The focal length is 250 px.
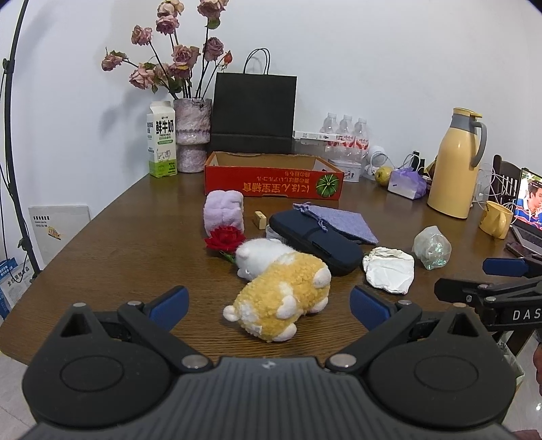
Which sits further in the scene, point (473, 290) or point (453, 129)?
point (453, 129)

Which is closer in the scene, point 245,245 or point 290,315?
point 290,315

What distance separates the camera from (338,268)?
1.002 ft

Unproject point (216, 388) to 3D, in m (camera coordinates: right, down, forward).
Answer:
(-0.012, 0.038, 0.049)

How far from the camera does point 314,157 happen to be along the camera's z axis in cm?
78.3

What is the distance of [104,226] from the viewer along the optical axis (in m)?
0.395

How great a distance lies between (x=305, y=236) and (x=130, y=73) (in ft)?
2.870

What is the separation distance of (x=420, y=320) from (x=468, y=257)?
0.448 meters

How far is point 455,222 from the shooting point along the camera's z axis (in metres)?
0.550

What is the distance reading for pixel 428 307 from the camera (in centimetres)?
25.7

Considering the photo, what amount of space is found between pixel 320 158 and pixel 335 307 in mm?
590

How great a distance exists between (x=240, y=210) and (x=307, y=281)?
0.561ft

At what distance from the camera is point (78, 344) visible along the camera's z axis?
2.10 inches

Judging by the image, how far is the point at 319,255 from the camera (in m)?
0.319

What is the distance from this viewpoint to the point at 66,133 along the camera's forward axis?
738 millimetres

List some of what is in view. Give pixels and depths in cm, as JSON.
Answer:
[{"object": "tabletop", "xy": [129, 237], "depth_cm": 36.9}, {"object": "red flower", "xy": [225, 239], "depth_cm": 32.8}, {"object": "yellow plush toy", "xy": [285, 301], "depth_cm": 19.9}, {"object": "lilac fluffy roll", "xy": [224, 217], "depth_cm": 35.4}, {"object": "small wooden block", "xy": [260, 218], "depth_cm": 42.0}]

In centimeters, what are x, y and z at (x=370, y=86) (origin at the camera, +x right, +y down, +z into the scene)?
(38.7, -53.2, 80.7)

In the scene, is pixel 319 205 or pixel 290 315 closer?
pixel 290 315
